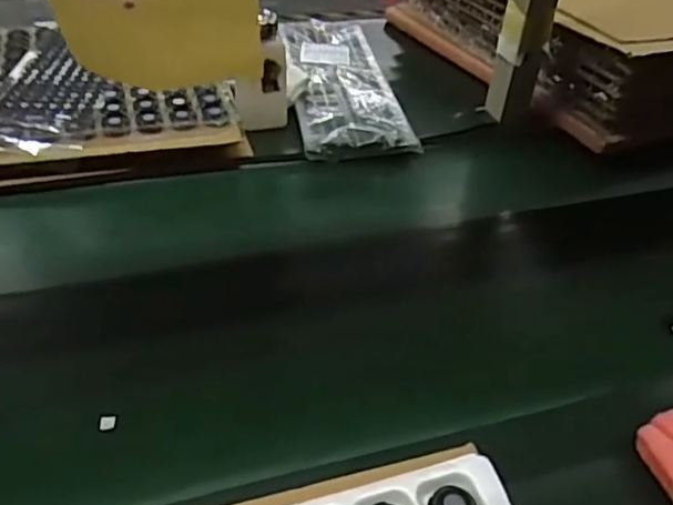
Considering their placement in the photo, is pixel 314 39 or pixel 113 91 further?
pixel 314 39

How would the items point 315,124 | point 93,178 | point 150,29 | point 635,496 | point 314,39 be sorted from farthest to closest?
point 314,39
point 315,124
point 93,178
point 635,496
point 150,29

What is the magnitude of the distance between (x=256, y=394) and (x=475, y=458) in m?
0.297

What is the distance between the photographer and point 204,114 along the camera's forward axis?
80.3 centimetres

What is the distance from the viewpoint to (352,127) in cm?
82.3

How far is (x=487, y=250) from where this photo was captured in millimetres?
887

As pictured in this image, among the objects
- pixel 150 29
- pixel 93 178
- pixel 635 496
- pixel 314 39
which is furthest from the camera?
pixel 314 39

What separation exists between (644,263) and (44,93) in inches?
33.18

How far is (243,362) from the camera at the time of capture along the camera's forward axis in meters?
0.706

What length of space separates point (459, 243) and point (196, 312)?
357 mm

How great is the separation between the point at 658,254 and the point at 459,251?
328 millimetres

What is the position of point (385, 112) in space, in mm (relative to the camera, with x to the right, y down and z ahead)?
(62, -177, 867)

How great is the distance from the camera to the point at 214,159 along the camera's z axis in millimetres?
784

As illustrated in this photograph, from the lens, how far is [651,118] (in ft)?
2.711

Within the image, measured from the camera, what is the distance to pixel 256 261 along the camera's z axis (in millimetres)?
726

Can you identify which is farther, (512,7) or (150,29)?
(512,7)

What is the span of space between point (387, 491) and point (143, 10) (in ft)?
1.068

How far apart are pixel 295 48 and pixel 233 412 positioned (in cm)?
56.9

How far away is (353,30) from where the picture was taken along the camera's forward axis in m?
1.091

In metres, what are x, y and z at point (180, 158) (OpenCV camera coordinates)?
(-0.176, -0.106, 0.767)

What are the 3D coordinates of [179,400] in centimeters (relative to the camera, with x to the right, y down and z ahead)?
(-15.6, 14.7, 67.3)

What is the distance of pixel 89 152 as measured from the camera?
2.384 ft
